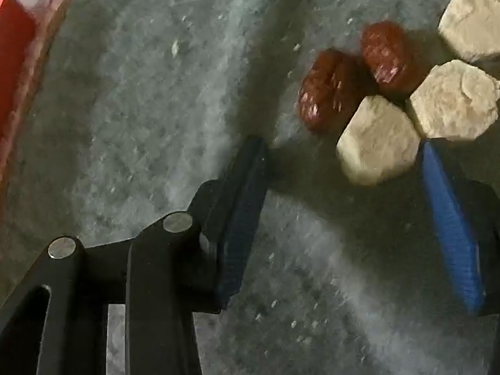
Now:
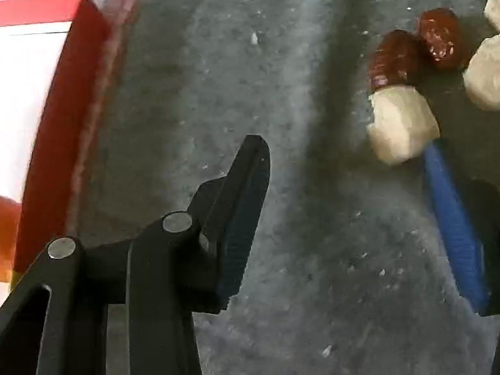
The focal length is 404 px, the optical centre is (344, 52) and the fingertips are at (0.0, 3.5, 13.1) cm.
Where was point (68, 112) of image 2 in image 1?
out of view
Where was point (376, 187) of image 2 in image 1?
[293, 227]
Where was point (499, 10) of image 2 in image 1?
[455, 27]
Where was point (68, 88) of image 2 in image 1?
out of view
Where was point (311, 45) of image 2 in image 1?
[231, 59]
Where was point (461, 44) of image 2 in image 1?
[408, 65]
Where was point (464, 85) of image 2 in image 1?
[410, 116]
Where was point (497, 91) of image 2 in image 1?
[446, 128]
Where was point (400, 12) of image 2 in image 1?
[341, 24]
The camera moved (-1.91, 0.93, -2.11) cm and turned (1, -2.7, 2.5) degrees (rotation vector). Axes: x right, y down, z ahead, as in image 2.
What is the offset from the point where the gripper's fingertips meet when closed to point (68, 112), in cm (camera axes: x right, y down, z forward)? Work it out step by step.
In image 1: out of view, so can't triangulate
Depth by eye ≈ 13.6 cm
Right of the camera ≈ -11.3 cm
Down from the camera ≈ 2.5 cm
From the fingertips = (right, down, depth) - fingertips = (-11.3, 2.5, 13.6) - (0.0, 3.5, 13.1) = (-11.3, -1.0, 0.5) cm
Is that point where the fingertips would close? no
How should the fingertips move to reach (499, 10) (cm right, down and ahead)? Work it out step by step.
In image 1: (455, 27)
Lens distortion: too large to triangulate
Depth by eye ≈ 16.4 cm
Right of the camera ≈ 6.7 cm
Down from the camera ≈ -1.8 cm
From the fingertips = (right, down, depth) - fingertips = (6.7, -1.8, 16.4) - (0.0, 3.5, 13.1) = (6.7, -5.3, 3.3) cm
Is that point where the fingertips would close? no
